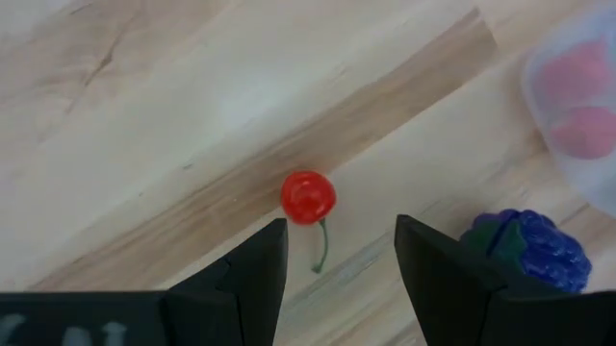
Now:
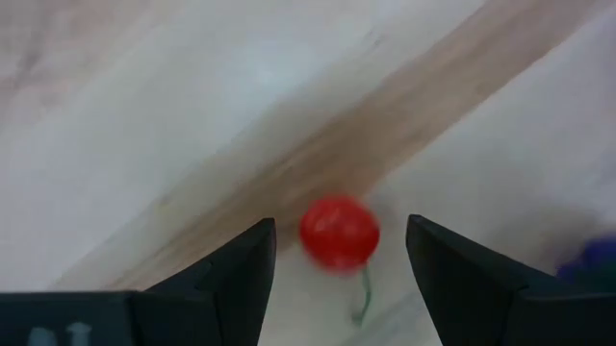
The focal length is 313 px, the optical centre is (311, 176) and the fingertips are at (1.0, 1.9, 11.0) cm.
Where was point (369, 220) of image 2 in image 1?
[330, 190]
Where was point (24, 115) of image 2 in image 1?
[94, 99]
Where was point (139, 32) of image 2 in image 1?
[184, 49]
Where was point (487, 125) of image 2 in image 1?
[415, 134]
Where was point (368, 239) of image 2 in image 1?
[328, 203]
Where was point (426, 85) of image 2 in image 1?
[374, 103]
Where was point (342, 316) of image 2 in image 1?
[305, 266]
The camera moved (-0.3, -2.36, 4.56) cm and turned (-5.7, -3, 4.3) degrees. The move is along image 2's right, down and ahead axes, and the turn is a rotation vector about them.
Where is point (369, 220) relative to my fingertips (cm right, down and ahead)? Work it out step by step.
In image 1: (330, 190)
Lens distortion: small
With the camera's turn undone = (330, 190) rotated by (5.7, 3, -4.3) degrees = (346, 157)
Shift in y = 157 - 220 = -63 px
Pixels from centre = 157 - 176 = -19 px
Depth = (focal length · move down - pixels from centre · move ahead) / shift = (313 · (-2.36) - (-19) · 4.56) / (-63) = (-738.68 - (-86.64)) / (-63) = -652.04 / (-63) = 10.3 cm
Right of the camera = (x - centre x) · depth / focal length = (369 - 311) · 10.3 / 313 = 1.9 cm
Down from the camera = (y - centre y) · depth / focal length = (220 - 176) · 10.3 / 313 = 1.4 cm
Offset = (right, down, depth) - fingertips = (1.9, 1.4, 10.3) - (1.0, 1.9, 11.0) = (0.9, -0.5, -0.7) cm
Between the fingers? yes
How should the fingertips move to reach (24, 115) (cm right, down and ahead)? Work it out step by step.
In image 1: (94, 99)
Lens distortion: small
With the camera's turn undone = (94, 99) rotated by (5.7, 3, -4.3) degrees = (106, 84)
Shift in x = 106 - 24 = 82 px
Pixels from centre = 106 - 311 = -205 px
Depth = (focal length · move right - pixels from centre · move ahead) / shift = (313 · (-0.3) - (-205) · 4.56) / 82 = (-93.9 - (-934.8)) / 82 = 840.9 / 82 = 10.3 cm
Right of the camera ≈ -9.6 cm
Down from the camera ≈ -2.0 cm
Offset = (right, down, depth) - fingertips = (-9.6, -2.0, 10.3) - (1.0, 1.9, 11.0) = (-10.6, -3.9, -0.7) cm
Between the fingers? no
